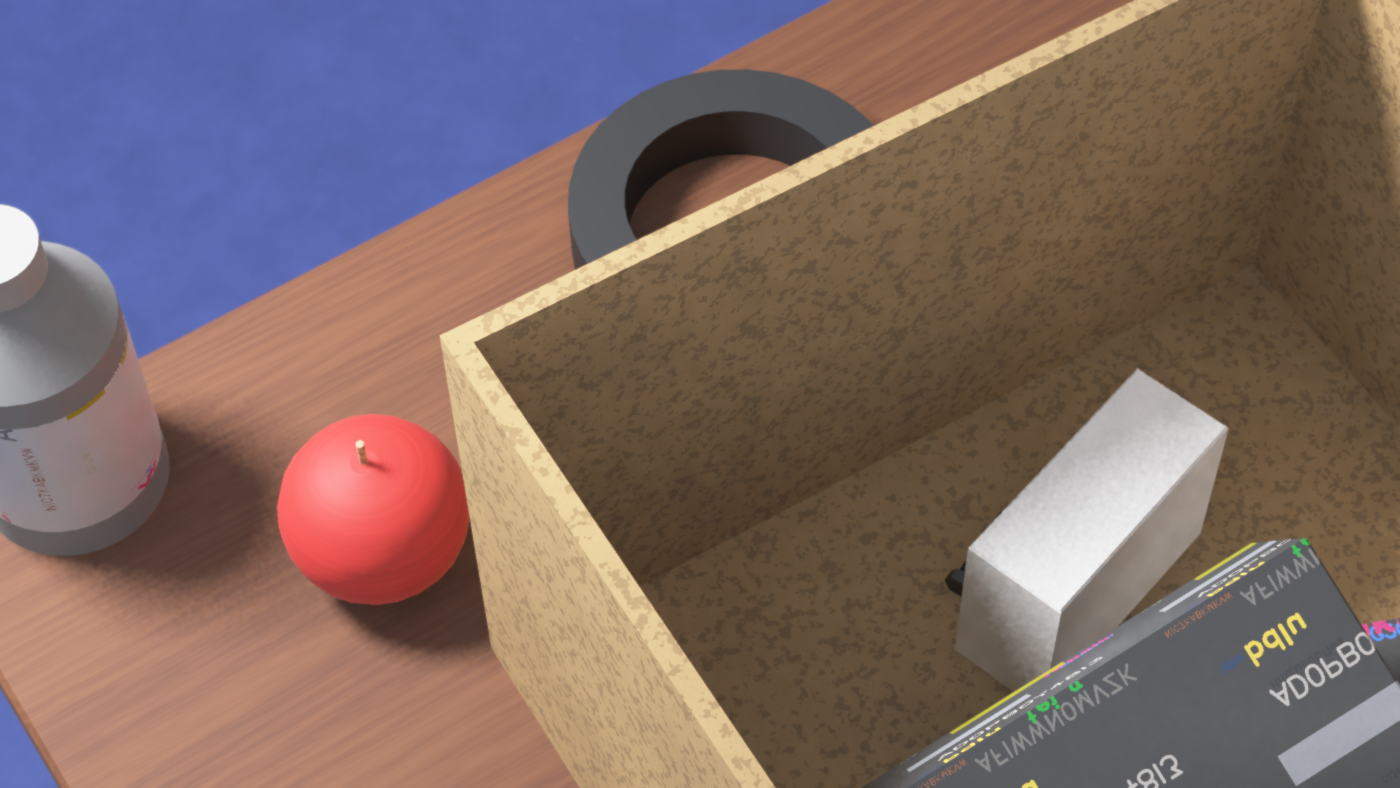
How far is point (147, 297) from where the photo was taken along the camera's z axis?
6.718ft

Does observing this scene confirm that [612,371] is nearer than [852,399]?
Yes

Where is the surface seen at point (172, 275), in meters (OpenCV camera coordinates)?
(-0.405, -0.091, 2.059)

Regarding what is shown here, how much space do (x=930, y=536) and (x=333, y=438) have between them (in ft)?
0.632

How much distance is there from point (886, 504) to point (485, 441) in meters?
0.197

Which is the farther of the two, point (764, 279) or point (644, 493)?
point (644, 493)

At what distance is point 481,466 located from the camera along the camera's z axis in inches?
28.75

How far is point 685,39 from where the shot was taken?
86.05 inches

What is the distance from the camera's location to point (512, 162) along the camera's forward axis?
2.116 m

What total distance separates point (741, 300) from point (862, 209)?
4.3cm

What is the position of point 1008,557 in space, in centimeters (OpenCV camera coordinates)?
(9.0, 4.8, 78.3)

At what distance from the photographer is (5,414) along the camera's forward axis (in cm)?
79.6

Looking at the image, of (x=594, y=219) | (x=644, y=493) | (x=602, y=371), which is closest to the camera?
(x=602, y=371)

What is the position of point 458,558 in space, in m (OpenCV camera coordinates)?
(-0.078, 0.053, 0.862)

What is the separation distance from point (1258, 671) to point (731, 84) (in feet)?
1.078

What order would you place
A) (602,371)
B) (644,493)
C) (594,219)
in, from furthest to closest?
(594,219), (644,493), (602,371)

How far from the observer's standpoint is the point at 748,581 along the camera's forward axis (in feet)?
2.795

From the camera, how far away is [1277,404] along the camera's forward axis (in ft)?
2.908

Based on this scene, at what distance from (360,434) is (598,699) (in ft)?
0.460

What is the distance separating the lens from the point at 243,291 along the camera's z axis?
2.049 meters

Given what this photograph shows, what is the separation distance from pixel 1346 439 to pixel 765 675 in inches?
8.26

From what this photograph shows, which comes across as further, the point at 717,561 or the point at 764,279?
the point at 717,561

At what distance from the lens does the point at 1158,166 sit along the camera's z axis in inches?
32.70
